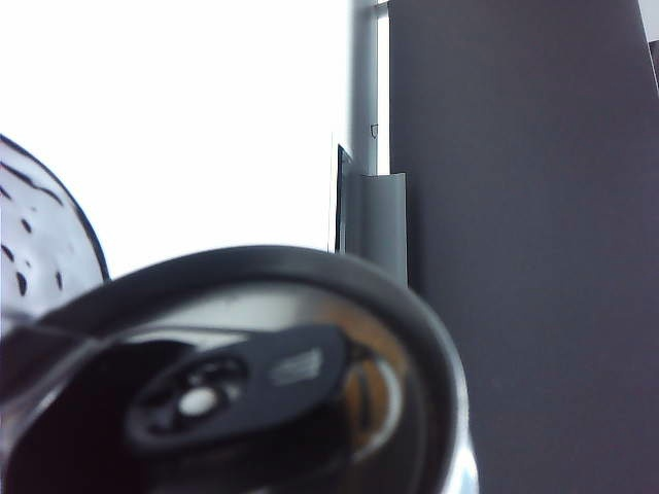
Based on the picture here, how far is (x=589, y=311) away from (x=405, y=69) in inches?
15.71

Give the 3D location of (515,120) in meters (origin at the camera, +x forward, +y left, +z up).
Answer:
(0.573, -0.219, 0.152)

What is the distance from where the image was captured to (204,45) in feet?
1.047

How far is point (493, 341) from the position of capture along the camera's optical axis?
0.508 meters

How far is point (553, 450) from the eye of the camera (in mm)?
458

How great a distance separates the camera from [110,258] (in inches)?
9.05

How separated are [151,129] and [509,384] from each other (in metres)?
0.419

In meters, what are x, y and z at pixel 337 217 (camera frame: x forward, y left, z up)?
(0.508, -0.002, 0.030)

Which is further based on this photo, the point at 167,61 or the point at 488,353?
the point at 488,353

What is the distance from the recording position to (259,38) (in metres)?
0.393

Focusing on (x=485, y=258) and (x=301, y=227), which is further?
(x=485, y=258)

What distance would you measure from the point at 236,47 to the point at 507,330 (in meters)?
0.385

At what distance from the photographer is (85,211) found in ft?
0.722

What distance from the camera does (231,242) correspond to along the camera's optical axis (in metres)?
0.324

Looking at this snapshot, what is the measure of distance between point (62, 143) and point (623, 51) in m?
0.594

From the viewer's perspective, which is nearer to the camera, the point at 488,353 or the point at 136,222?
the point at 136,222

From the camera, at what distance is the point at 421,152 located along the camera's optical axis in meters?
0.613

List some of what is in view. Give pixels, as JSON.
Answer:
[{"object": "dimpled cup", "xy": [41, 238]}]
